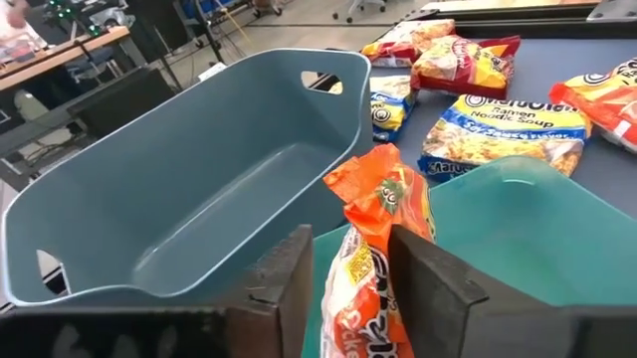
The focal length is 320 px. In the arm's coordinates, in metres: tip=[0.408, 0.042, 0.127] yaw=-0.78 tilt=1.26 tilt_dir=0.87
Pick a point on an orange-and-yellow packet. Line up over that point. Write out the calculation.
Orange-and-yellow packet: pixel (381, 189)
Where the gripper would land: (351, 238)
Error right in the image ≈ 0.013 m
Error up in the image ≈ 0.007 m
Image right, in the arm's axes = (cos(yaw), sin(yaw)) = (cos(-0.78), sin(-0.78)) = (0.711, -0.703)
Image up, in the arm's axes = (-sin(yaw), cos(yaw)) = (0.703, 0.711)
Move = error right · image right + error up · image up = 0.013 · (0.711, -0.703) + 0.007 · (0.703, 0.711) = (0.014, -0.004) m
Target = tip + move = (0.408, 0.042) + (0.014, -0.004) = (0.422, 0.038) m
Length of the move = √(0.014² + (-0.004)²) = 0.015 m
Lined up to begin with (within 0.02 m)? 0.015 < 0.02, so yes
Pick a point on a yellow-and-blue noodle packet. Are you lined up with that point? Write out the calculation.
Yellow-and-blue noodle packet: pixel (488, 129)
Where the gripper would land: (351, 238)
Error right in the image ≈ 0.122 m
Error up in the image ≈ 0.182 m
Image right, in the arm's axes = (cos(yaw), sin(yaw)) = (cos(-0.78), sin(-0.78)) = (0.711, -0.703)
Image up, in the arm's axes = (-sin(yaw), cos(yaw)) = (0.703, 0.711)
Move = error right · image right + error up · image up = 0.122 · (0.711, -0.703) + 0.182 · (0.703, 0.711) = (0.215, 0.044) m
Target = tip + move = (0.408, 0.042) + (0.215, 0.044) = (0.623, 0.086) m
Length of the move = √(0.215² + 0.044²) = 0.219 m
Lined up (within 0.02 m)? 0.219 ≥ 0.02, so no
